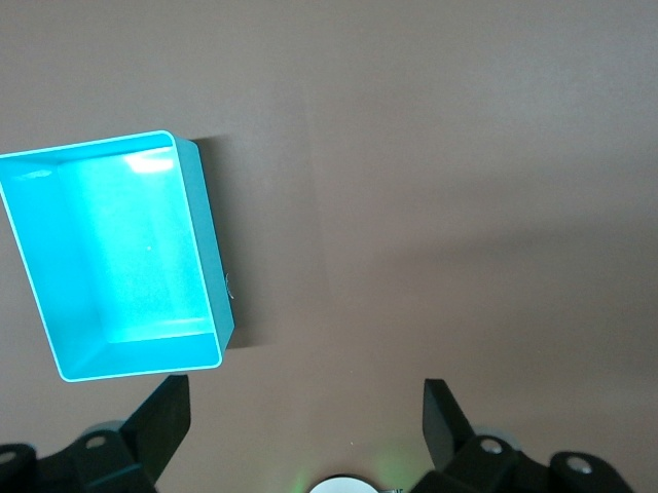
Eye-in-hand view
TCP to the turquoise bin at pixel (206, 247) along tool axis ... 407 mm.
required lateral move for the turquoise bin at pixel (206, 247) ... Left.
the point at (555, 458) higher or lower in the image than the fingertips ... Lower.
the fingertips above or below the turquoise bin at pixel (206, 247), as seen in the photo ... Below.
